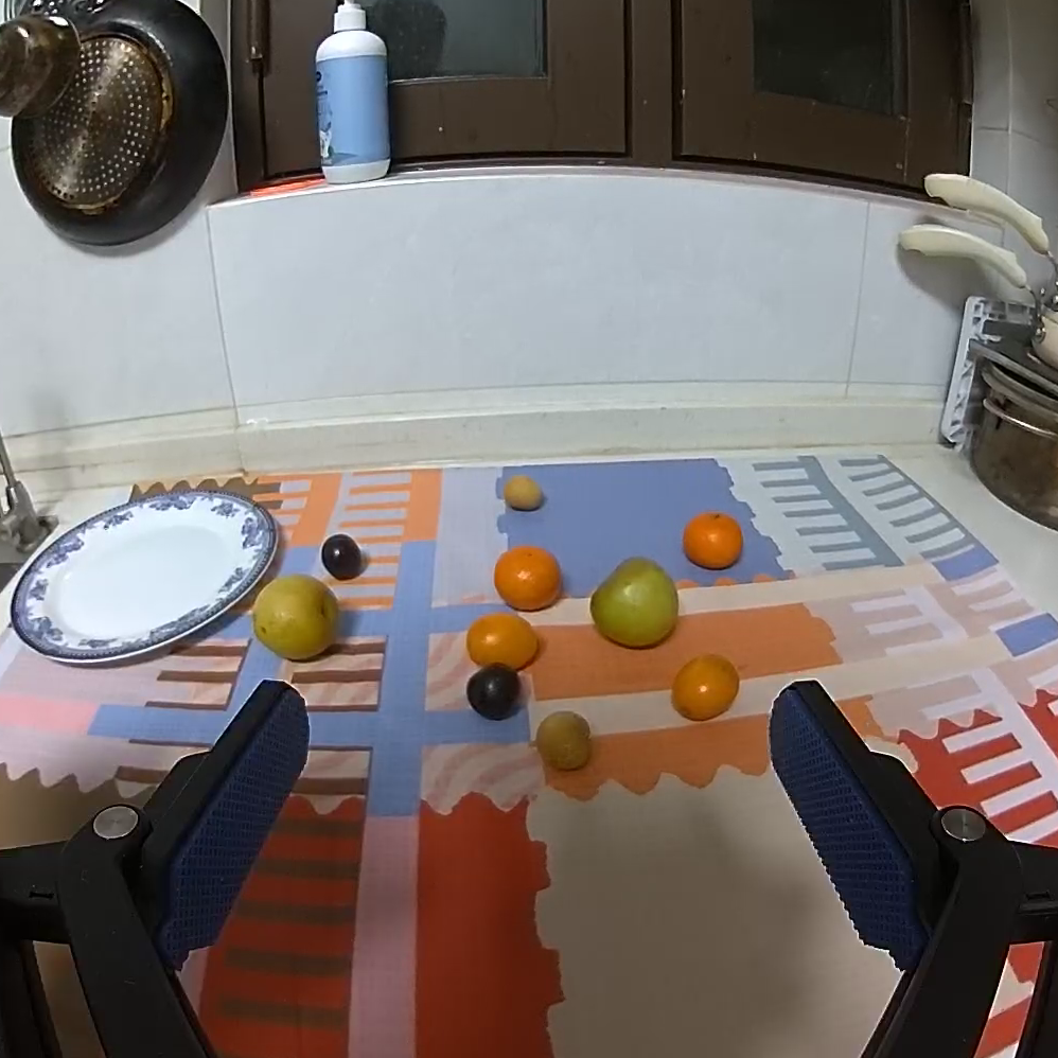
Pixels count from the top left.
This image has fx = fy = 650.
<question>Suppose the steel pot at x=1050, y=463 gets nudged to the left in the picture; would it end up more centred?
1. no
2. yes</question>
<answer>2</answer>
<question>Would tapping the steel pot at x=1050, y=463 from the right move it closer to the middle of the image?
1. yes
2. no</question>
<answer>1</answer>
